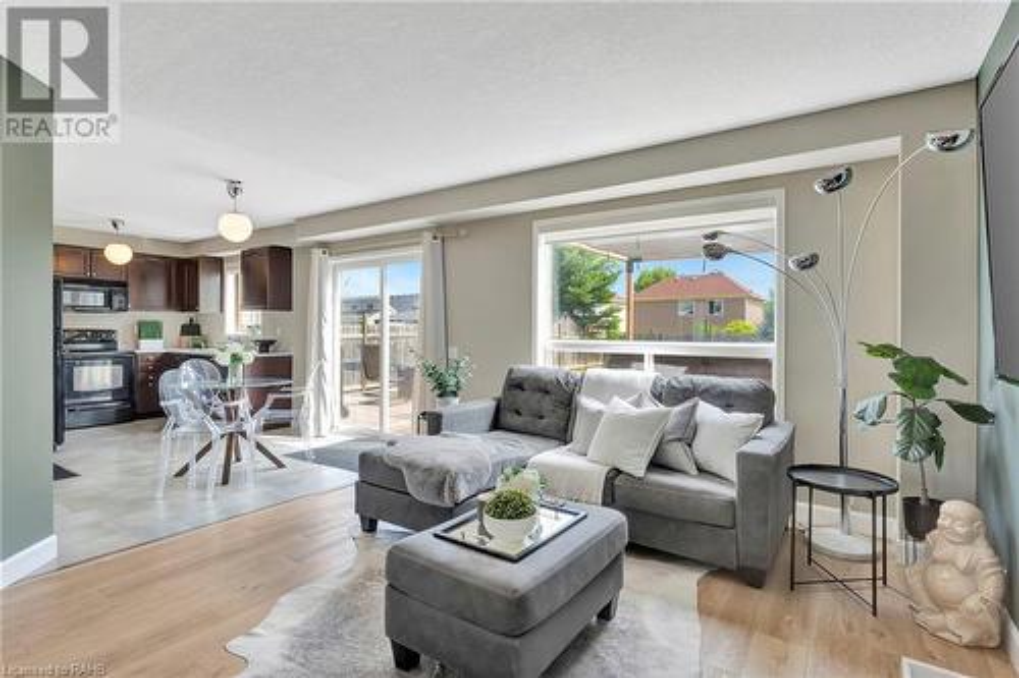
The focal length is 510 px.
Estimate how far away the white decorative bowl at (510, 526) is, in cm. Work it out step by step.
Edge pixels: (485, 526), (536, 523)
Actual span ≈ 18.9 cm
Span in pixels = √((536 - 485)² + (526 - 523)²) = 51 px
Distance from the camera = focal length × actual span / span in pixels = 510 × 18.9 / 51 = 189.0 cm
